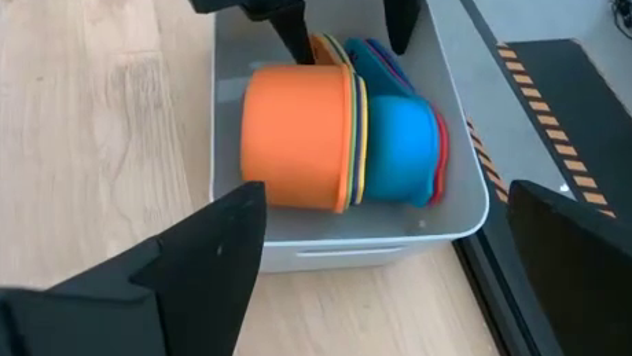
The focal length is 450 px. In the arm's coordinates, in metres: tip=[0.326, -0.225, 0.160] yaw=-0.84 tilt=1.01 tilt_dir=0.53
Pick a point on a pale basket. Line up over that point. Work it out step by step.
Pale basket: pixel (312, 243)
Where the gripper would land: (267, 327)
Gap right in the picture: about 0.006 m
Gap up in the picture: about 0.023 m
Picture right, in the arm's axes = (cos(yaw), sin(yaw)) = (cos(-0.84), sin(-0.84)) = (0.667, -0.745)
Picture up, in the arm's axes = (-sin(yaw), cos(yaw)) = (0.745, 0.667)
Move = gap right * picture right + gap up * picture up = 0.006 * (0.667, -0.745) + 0.023 * (0.745, 0.667) = (0.021, 0.011) m
Goal = tip + move = (0.326, -0.225) + (0.021, 0.011) = (0.347, -0.214) m
Length of the move = sqrt(0.021^2 + 0.011^2) = 0.024 m
Lined up to begin with (within 0.02 m)? 0.024 >= 0.02, so no
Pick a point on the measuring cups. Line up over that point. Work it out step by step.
Measuring cups: pixel (312, 134)
Where the gripper would land: (267, 327)
Gap right in the picture: about 0.002 m
Gap up in the picture: about 0.079 m
Picture right, in the arm's axes = (cos(yaw), sin(yaw)) = (cos(-0.84), sin(-0.84)) = (0.667, -0.745)
Picture up, in the arm's axes = (-sin(yaw), cos(yaw)) = (0.745, 0.667)
Move = gap right * picture right + gap up * picture up = 0.002 * (0.667, -0.745) + 0.079 * (0.745, 0.667) = (0.060, 0.051) m
Goal = tip + move = (0.326, -0.225) + (0.060, 0.051) = (0.386, -0.174) m
Length of the move = sqrt(0.060^2 + 0.051^2) = 0.079 m
Lined up to begin with (within 0.02 m)? 0.079 >= 0.02, so no
